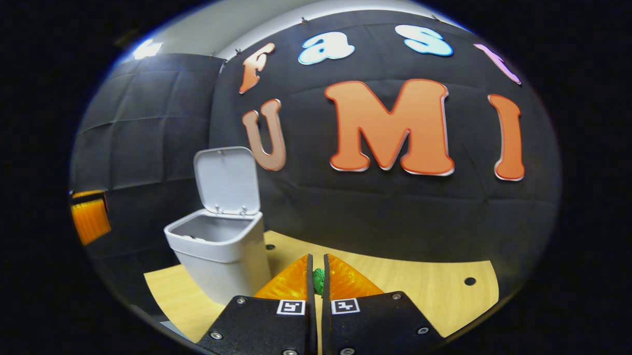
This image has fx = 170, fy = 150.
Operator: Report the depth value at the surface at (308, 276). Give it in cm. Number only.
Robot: 9.3
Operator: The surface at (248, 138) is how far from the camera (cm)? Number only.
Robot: 70.5
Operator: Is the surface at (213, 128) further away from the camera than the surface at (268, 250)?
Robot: yes
